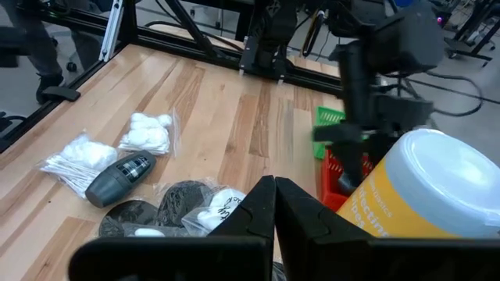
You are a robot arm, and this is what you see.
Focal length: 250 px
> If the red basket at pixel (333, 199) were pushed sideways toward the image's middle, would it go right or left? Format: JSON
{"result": "left"}
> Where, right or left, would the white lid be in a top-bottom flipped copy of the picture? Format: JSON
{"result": "right"}
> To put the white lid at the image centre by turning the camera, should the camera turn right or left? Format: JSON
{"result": "right"}
